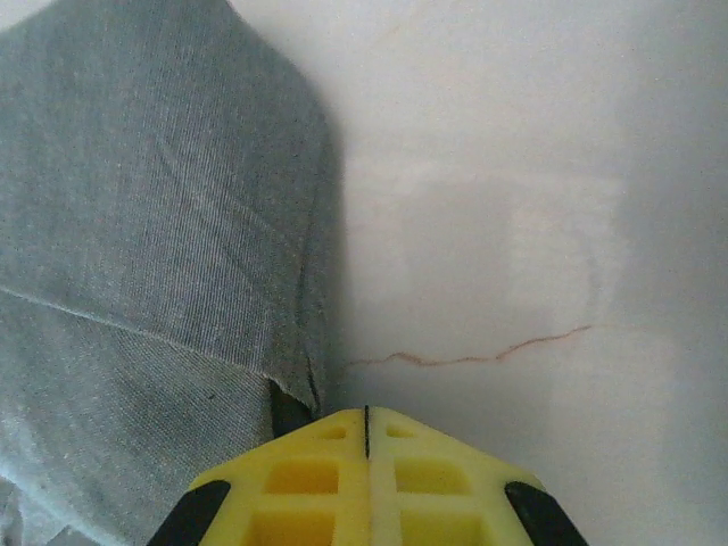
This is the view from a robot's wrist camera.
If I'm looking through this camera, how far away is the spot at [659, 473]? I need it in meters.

It's 0.108 meters away.

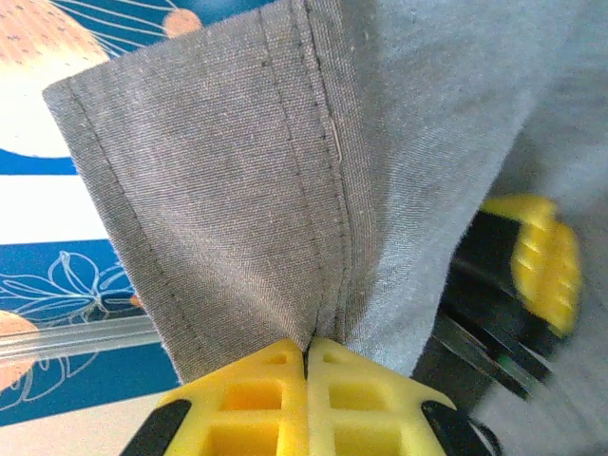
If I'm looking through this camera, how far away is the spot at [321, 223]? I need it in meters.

It's 0.089 meters away.

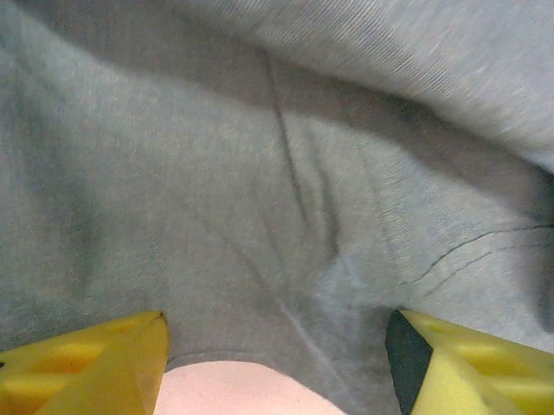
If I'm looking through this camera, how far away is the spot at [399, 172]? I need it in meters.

It's 0.099 meters away.

